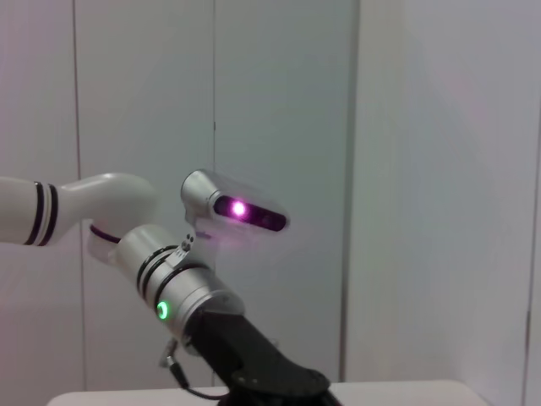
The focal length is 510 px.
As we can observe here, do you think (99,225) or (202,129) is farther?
(202,129)

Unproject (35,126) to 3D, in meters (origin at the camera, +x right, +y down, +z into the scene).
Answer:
(-0.547, -0.177, 1.173)

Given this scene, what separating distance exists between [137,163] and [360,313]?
624 mm

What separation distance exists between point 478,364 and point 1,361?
3.853 ft

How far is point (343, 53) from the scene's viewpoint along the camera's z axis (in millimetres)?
1152

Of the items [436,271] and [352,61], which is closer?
[436,271]

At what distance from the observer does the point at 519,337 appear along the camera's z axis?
0.612m

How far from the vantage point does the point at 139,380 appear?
136.1cm

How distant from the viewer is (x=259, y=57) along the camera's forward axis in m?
1.147

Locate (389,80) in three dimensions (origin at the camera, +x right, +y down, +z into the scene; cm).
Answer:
(20.9, -22.9, 95.1)

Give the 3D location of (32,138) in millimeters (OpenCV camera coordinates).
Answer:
(-555, -151, 1179)

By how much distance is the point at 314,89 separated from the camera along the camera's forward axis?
1.165 m

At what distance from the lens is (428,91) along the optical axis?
31.39 inches

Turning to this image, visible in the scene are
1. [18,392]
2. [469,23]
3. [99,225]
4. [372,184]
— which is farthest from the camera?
[18,392]

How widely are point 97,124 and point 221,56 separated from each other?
0.322 meters

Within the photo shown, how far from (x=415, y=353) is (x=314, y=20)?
2.378ft

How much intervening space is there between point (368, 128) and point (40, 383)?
41.55 inches

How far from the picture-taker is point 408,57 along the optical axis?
860mm

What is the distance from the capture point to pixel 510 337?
62.8 cm

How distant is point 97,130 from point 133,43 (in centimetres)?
21.2

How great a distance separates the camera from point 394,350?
1003 mm

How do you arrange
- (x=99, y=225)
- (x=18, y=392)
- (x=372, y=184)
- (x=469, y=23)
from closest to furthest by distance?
(x=99, y=225) < (x=469, y=23) < (x=372, y=184) < (x=18, y=392)
